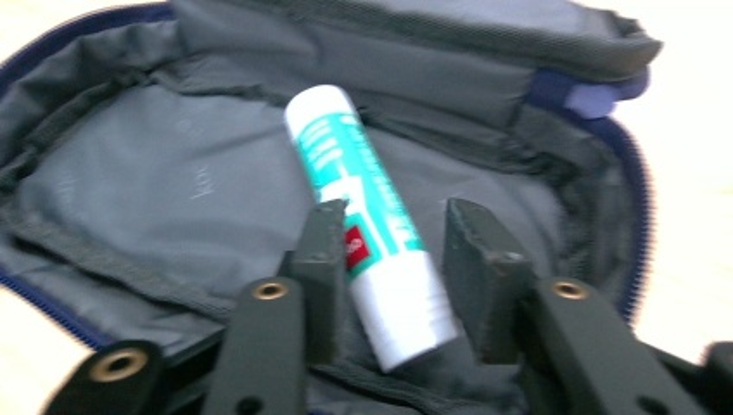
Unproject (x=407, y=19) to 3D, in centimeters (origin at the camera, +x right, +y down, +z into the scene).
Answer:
(1.3, -6.0, 11.8)

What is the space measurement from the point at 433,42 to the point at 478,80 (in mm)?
19

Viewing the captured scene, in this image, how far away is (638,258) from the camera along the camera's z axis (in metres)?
0.091

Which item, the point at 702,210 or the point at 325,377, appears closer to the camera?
the point at 325,377

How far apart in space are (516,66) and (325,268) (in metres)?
0.088

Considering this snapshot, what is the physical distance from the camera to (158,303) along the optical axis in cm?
12.3

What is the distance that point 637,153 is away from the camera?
0.346 ft

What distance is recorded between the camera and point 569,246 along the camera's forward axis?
12.5cm

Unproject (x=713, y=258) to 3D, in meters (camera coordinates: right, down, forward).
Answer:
(0.119, 0.017, 0.128)

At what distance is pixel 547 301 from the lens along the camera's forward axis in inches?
2.60

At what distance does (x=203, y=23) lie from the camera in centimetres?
15.9

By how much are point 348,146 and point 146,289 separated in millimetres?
80

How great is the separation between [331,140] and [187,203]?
2.71 inches

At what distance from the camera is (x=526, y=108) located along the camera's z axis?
12.5 cm

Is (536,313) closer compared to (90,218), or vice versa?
(536,313)

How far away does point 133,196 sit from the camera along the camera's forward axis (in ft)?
0.473

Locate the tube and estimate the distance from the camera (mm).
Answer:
(372, 225), 95 mm

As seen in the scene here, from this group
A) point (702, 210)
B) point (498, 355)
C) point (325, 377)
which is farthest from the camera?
point (702, 210)
